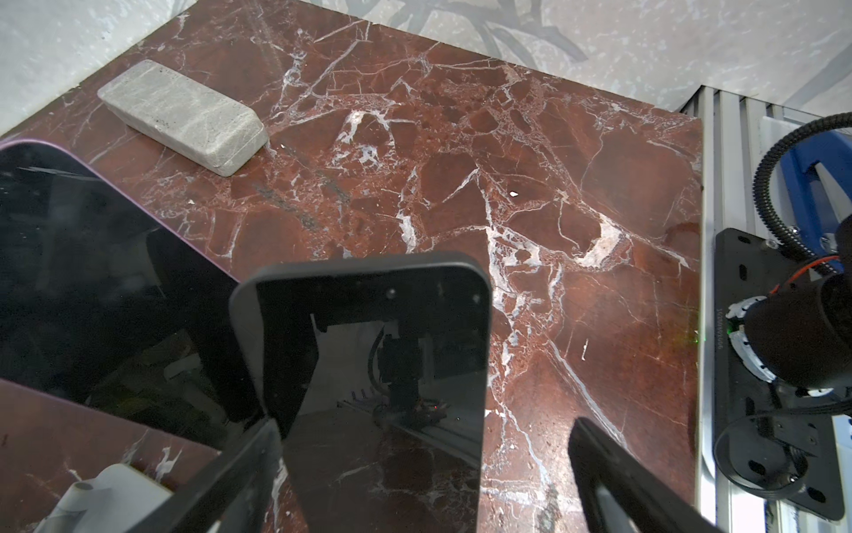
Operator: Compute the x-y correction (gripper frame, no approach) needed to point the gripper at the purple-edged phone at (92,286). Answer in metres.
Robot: Left by 0.131 m, then up by 0.028 m.
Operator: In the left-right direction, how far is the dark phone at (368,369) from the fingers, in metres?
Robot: Left by 0.017 m.
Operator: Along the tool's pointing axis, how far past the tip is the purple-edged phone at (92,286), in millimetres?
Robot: 39 mm.
